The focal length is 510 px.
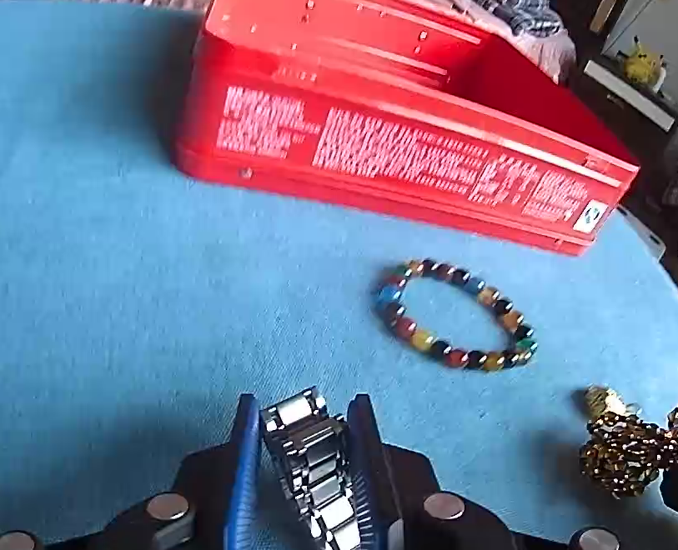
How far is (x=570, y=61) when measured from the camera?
2.01m

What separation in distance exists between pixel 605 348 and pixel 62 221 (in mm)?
257

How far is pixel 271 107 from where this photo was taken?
0.21 metres

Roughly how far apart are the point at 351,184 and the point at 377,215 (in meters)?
0.02

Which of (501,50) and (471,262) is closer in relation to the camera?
(471,262)

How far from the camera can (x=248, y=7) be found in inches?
14.58

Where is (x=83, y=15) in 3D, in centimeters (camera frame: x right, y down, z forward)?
(-20.4, -21.3, 34.1)

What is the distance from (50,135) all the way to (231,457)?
0.20 metres

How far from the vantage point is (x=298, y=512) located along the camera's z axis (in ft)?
0.36

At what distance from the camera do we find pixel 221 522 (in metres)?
0.07

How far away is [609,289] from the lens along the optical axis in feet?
0.92

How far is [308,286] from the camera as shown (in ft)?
0.65

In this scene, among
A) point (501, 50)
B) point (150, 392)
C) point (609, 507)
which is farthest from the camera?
point (501, 50)

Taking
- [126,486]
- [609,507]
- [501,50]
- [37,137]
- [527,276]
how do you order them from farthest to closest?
1. [501,50]
2. [527,276]
3. [37,137]
4. [609,507]
5. [126,486]

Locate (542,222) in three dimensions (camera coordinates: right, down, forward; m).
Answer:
(0.114, -0.029, 0.269)

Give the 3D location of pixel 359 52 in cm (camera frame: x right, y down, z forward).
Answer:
(2.0, -19.1, 41.1)

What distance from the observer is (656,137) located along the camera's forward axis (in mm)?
1780

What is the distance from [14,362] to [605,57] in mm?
2441

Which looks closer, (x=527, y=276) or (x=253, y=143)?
(x=253, y=143)

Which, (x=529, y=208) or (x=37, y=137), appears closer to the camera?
(x=37, y=137)

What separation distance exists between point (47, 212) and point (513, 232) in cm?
23.1

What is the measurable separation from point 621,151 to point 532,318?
0.428ft

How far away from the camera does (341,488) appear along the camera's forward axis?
112mm
